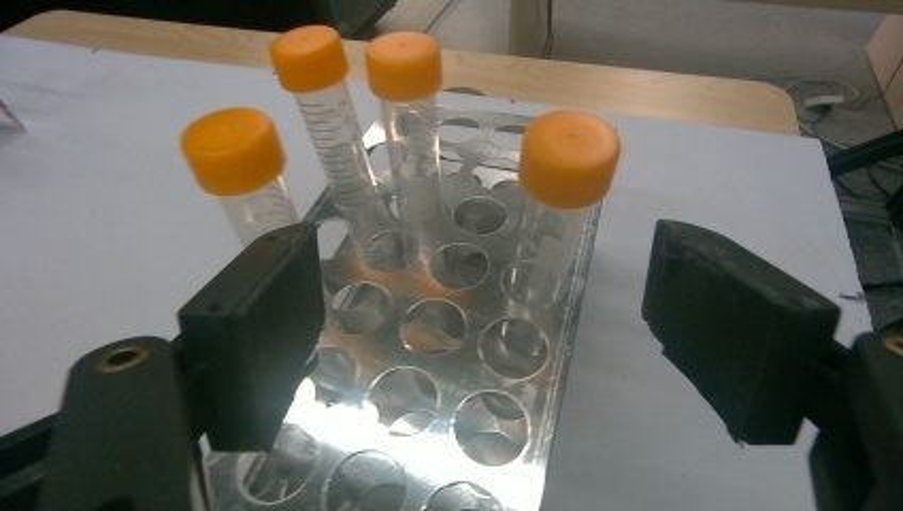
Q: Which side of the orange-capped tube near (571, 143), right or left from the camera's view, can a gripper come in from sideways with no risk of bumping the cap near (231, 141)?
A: right
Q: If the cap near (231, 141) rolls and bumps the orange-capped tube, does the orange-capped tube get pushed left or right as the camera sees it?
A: right
